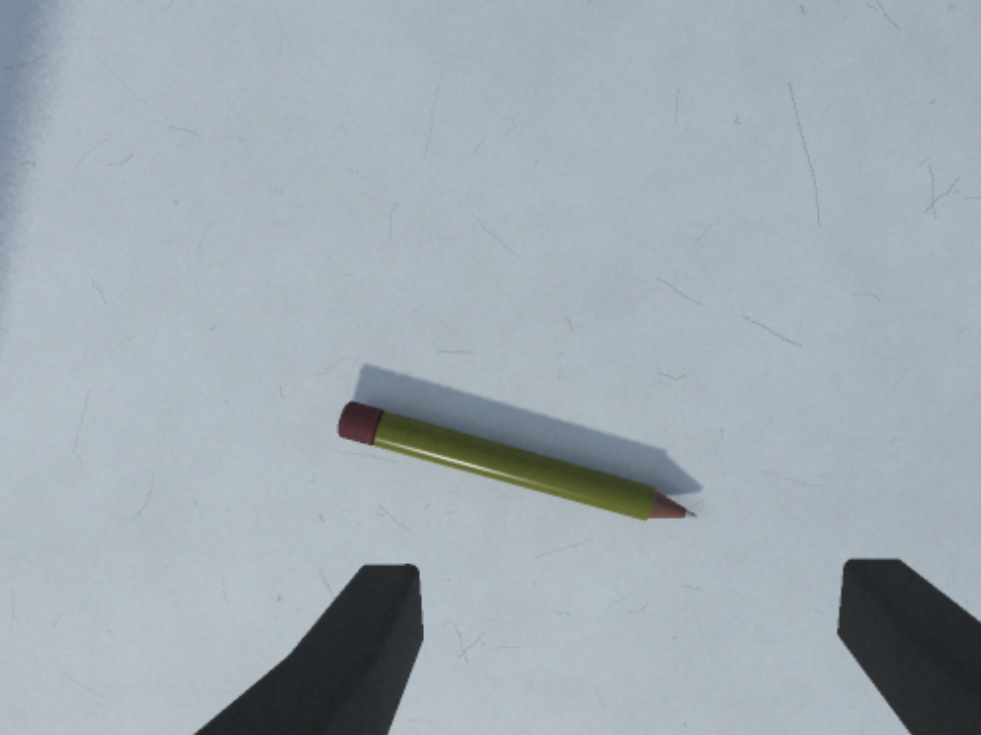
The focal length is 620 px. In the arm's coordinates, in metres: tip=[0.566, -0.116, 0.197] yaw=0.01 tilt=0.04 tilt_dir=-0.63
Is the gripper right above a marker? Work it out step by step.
Marker: at (505, 464)
Where the gripper would land: (585, 412)
Offset right in the image ~ -0.026 m
Offset up in the image ~ -0.013 m
Image right, in the arm's axes = (cos(yaw), sin(yaw)) = (cos(0.01), sin(0.01)) = (1.000, 0.010)
Image up, in the arm's axes = (-sin(yaw), cos(yaw)) = (-0.010, 1.000)
Move = offset right * image right + offset up * image up = -0.026 * (1.000, 0.010) + (-0.013) * (-0.010, 1.000) = (-0.026, -0.013) m
Goal = tip + move = (0.566, -0.116) + (-0.026, -0.013) = (0.540, -0.129) m
Distance to move = sqrt((-0.026)**2 + (-0.013)**2) = 0.029 m
Lined up (within 0.02 m)? 0.029 >= 0.02, so no
